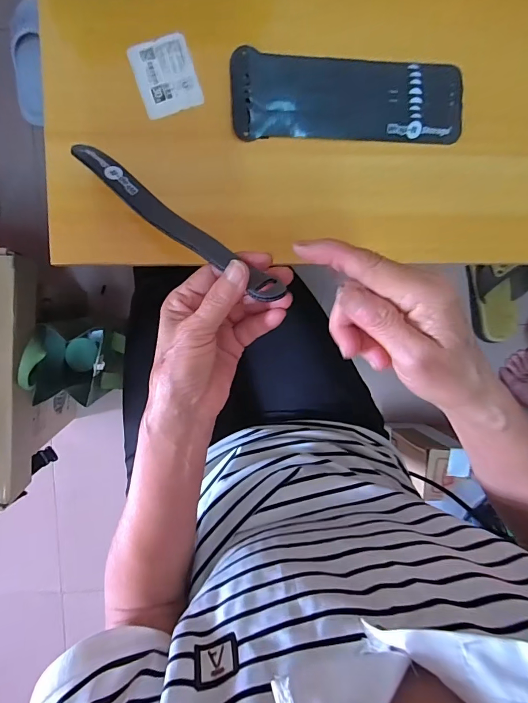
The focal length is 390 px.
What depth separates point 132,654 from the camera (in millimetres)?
246

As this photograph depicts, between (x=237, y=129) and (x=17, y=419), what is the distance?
427 mm

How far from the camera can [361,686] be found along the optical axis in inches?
7.28

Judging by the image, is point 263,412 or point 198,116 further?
point 263,412

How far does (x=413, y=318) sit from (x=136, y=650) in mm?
277

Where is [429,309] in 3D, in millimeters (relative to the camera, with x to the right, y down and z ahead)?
(87, -23, 224)

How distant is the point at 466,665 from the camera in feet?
0.618

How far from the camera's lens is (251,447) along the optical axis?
1.360ft

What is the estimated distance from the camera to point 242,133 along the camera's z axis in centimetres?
33.0

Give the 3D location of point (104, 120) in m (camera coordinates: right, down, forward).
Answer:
(-0.133, -0.190, 0.306)

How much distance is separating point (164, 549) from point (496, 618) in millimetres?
219

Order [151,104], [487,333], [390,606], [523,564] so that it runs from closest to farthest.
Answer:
[390,606], [523,564], [151,104], [487,333]

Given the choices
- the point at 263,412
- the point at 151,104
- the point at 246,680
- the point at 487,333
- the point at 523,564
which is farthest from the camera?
the point at 487,333

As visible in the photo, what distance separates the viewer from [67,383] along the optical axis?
688mm

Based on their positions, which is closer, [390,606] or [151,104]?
[390,606]

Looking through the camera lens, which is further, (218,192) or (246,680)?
(218,192)

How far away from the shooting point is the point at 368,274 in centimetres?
22.3

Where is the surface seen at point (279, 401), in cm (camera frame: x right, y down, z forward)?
(1.5, 6.3, 49.2)

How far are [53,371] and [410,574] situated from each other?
1.973 ft

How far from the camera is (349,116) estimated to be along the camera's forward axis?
0.351 m

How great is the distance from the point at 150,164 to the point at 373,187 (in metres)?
0.196

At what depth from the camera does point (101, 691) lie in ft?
0.731
